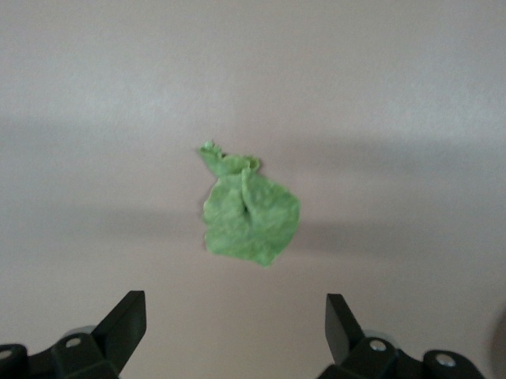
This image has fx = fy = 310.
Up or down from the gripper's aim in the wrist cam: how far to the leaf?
23 millimetres up in the wrist view.

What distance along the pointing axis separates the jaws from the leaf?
Close to 154 millimetres.

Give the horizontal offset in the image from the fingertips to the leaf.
Estimate: 5 millimetres right.

